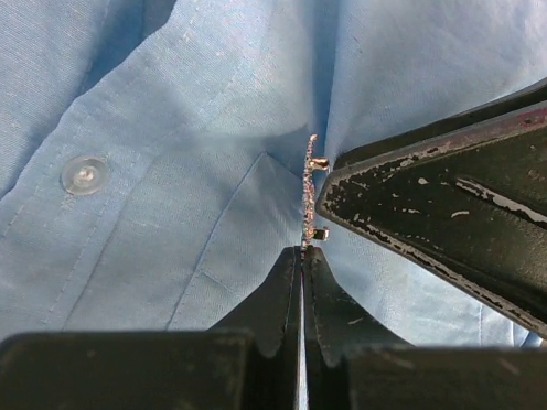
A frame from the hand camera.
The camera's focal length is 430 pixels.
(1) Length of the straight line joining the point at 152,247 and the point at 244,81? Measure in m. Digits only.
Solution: 0.055
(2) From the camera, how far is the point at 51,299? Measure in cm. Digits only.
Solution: 11.5
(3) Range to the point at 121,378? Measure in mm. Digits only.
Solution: 33
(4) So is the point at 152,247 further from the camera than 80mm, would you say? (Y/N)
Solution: Y
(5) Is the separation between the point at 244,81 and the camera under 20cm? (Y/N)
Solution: Y
